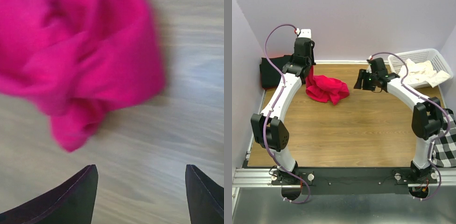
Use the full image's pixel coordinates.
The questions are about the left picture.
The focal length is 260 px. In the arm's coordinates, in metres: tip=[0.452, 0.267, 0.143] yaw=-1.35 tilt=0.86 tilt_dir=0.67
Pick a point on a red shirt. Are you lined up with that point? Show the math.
Red shirt: at (65, 44)
Going straight down, the gripper lands at: (197, 142)
Offset right in the picture ≈ -0.090 m
Offset up in the picture ≈ 0.089 m
Picture right, in the arm's axes = (cos(yaw), sin(yaw)) = (cos(-1.35), sin(-1.35)) = (0.219, -0.976)
Picture up, in the arm's axes = (-sin(yaw), cos(yaw)) = (0.976, 0.219)
Move = offset right × picture right + offset up × picture up = -0.090 × (0.219, -0.976) + 0.089 × (0.976, 0.219) = (0.067, 0.107) m
Goal = tip + move = (0.452, 0.267) + (0.067, 0.107) = (0.519, 0.374) m
Distance to move = √(0.067² + 0.107²) = 0.126 m
Lined up (within 0.02 m)? 0.126 ≥ 0.02, so no
